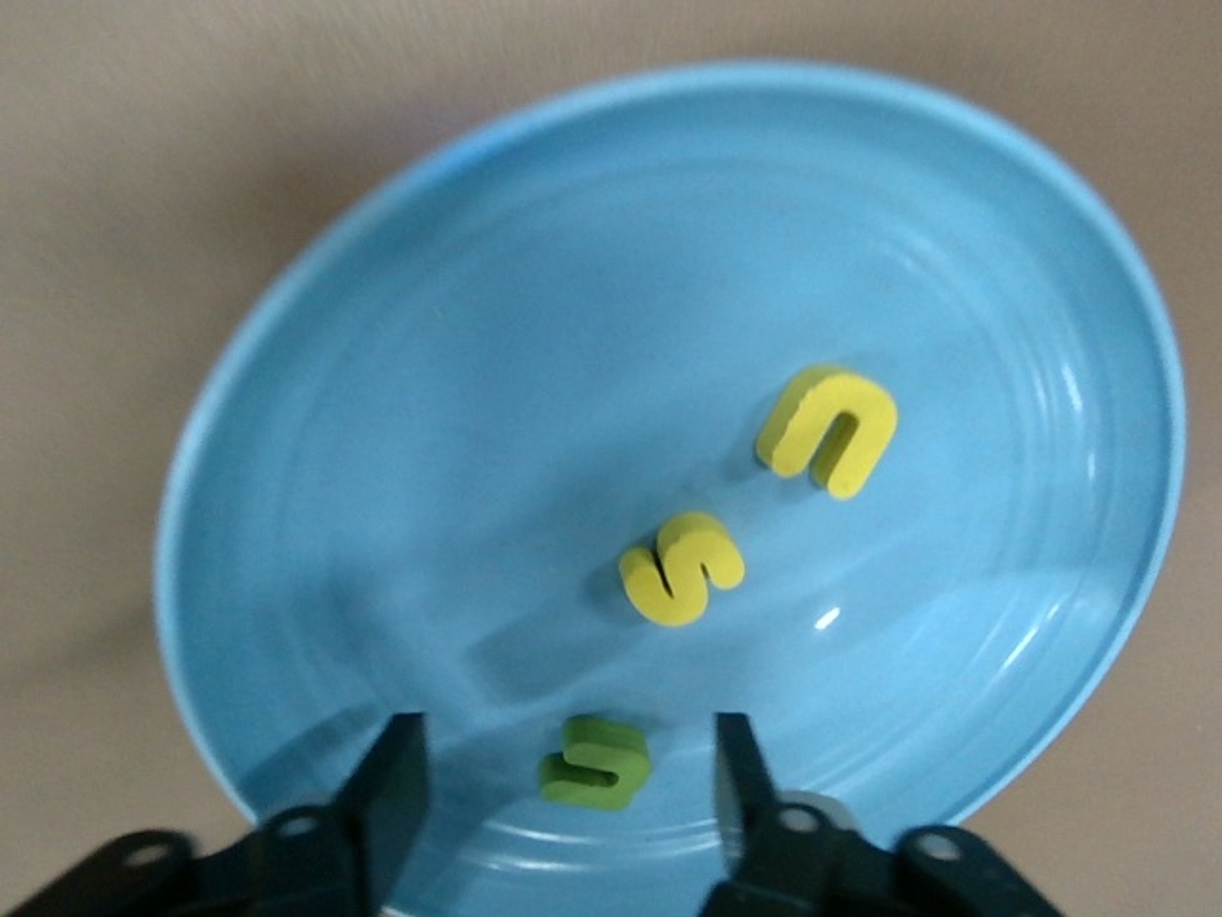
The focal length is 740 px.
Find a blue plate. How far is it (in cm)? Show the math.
Location: (480, 383)
Edge pixels: (166, 668), (1166, 317)
Size in the image = sqrt((1166 - 166)^2 + (668 - 317)^2) = 1060 px
Real size ≈ 18.4 cm
Distance = focal length * real size / size in the image = 740 * 18.4 / 1060 = 12.8 cm
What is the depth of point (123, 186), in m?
0.115
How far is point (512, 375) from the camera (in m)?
0.136
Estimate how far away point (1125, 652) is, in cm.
21.2
